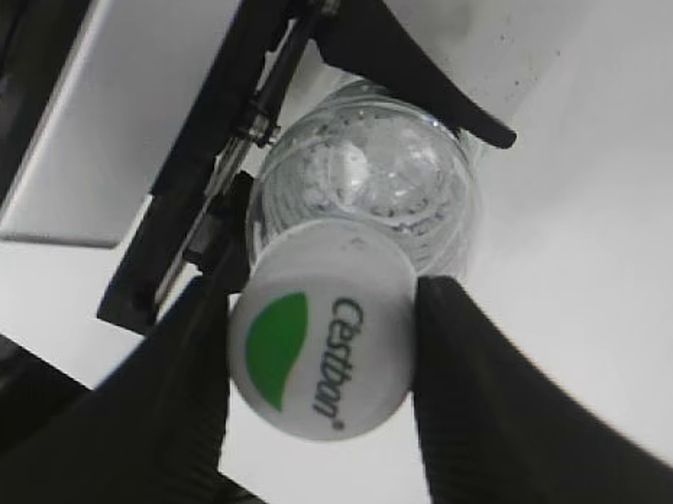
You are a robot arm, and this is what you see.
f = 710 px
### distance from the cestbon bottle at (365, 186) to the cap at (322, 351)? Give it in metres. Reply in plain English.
distance from the cestbon bottle at (365, 186) to the cap at (322, 351) is roughly 0.070m

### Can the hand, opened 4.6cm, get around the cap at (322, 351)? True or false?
True.

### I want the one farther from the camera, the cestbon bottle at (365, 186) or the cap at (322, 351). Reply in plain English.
Checking the cestbon bottle at (365, 186) against the cap at (322, 351), the farther from the camera turns out to be the cestbon bottle.

